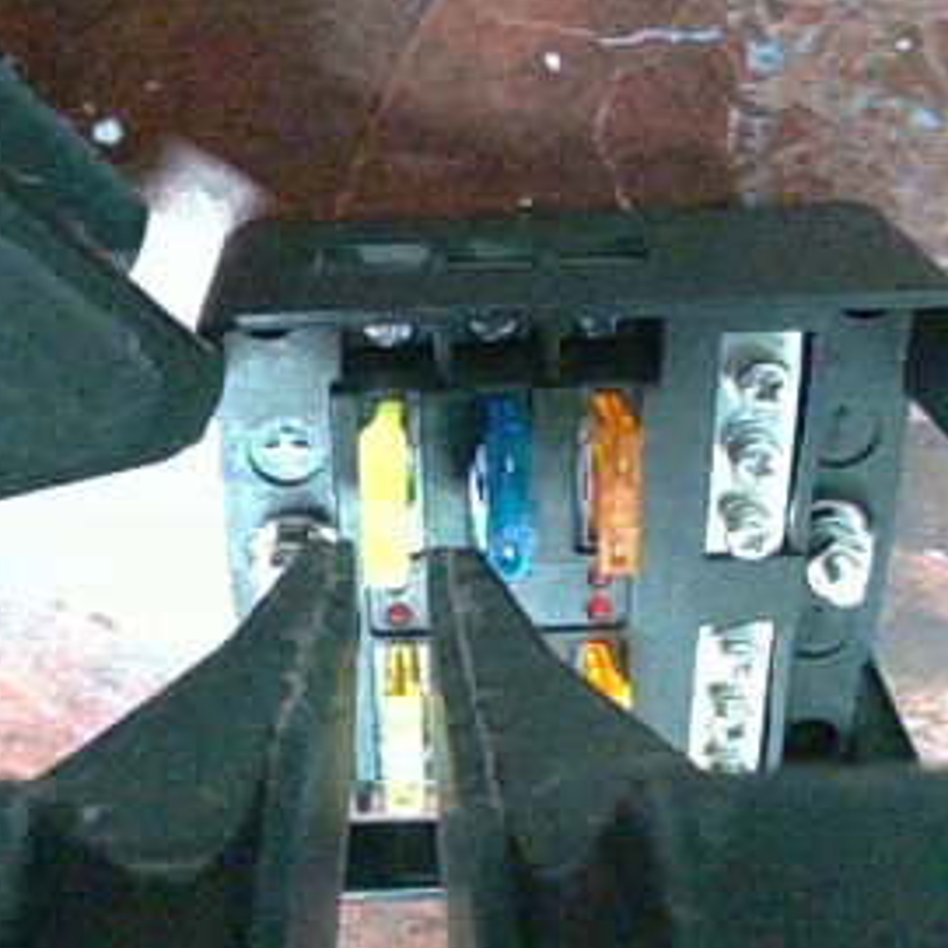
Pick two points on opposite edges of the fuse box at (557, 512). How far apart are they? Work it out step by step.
Real size ≈ 8.4 cm
Edge pixels: (228, 523), (896, 501)
Size in the image = √((896 − 228)² + (523 − 501)²) = 668 px
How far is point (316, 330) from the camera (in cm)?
15.0
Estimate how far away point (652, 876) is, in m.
0.036
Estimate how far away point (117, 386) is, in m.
0.133
